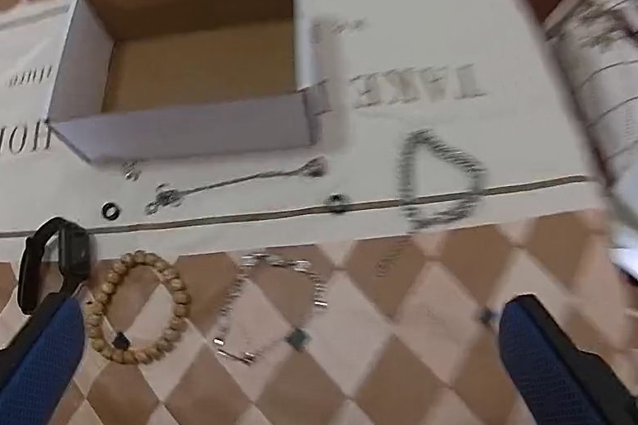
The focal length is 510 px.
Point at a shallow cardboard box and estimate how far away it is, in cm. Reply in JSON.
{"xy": [177, 64], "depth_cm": 40.8}
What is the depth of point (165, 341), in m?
0.313
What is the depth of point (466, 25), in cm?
39.1
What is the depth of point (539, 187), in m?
0.329
